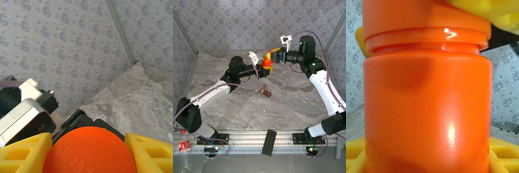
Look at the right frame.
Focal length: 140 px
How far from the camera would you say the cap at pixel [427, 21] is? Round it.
The depth is 4 centimetres.
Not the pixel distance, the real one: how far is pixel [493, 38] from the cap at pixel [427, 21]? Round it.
It comes to 8 centimetres.
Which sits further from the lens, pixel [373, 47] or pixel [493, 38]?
That would be pixel [493, 38].
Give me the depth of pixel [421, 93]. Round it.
Around 5 centimetres.
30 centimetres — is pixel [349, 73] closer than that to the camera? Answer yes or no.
No.
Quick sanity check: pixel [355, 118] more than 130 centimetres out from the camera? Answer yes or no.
No.
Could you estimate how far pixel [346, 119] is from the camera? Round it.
It's 58 centimetres away.
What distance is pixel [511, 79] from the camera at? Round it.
Close to 60 centimetres.
